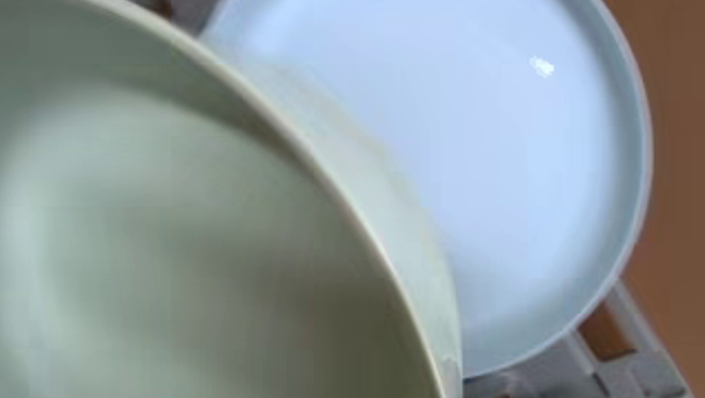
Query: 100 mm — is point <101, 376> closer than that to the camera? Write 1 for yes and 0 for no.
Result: 0
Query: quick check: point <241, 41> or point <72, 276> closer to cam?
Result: Point <72, 276>
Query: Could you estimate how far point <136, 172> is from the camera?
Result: 134 mm
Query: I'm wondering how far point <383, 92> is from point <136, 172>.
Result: 173 mm
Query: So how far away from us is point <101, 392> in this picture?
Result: 147 mm
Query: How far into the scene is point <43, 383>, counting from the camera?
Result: 148 mm
